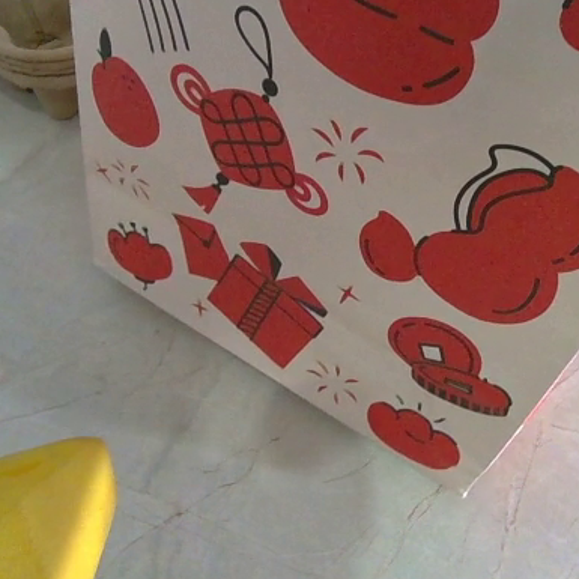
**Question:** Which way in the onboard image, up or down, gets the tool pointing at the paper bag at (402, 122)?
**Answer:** up

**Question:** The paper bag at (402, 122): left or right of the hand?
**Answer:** right

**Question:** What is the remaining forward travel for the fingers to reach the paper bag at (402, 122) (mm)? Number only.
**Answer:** 94

